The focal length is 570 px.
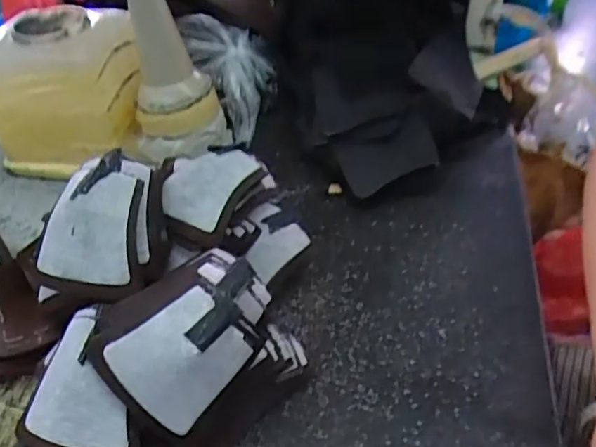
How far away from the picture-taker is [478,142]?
54.5 centimetres

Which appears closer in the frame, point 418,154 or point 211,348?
point 211,348

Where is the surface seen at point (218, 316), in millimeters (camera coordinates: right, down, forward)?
(-40, 47, 283)

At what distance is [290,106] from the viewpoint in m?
0.57

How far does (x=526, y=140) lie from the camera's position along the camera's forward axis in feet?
2.16

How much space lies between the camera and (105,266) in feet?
1.07

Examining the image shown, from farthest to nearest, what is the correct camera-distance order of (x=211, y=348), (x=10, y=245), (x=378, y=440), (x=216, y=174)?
1. (x=10, y=245)
2. (x=216, y=174)
3. (x=378, y=440)
4. (x=211, y=348)

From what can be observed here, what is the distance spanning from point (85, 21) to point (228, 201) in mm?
234

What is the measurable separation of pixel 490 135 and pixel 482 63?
208 mm

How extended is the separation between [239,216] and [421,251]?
0.15m

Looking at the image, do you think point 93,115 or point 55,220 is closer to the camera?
point 55,220

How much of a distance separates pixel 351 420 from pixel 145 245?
0.16 metres

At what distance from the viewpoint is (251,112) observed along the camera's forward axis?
0.54 m

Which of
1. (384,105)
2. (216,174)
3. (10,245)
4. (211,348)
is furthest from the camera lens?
(384,105)

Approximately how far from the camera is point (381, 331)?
38.1cm

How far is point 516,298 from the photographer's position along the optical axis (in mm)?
406

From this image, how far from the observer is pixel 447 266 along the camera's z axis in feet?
1.41

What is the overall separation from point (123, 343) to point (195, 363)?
0.140ft

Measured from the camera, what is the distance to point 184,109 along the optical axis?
0.48 m

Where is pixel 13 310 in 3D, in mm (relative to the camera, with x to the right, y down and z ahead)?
(-199, 61, 385)

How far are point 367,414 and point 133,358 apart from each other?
14.0cm

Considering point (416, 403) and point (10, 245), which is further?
point (10, 245)

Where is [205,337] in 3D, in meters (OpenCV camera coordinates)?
(-0.046, 0.057, 0.278)
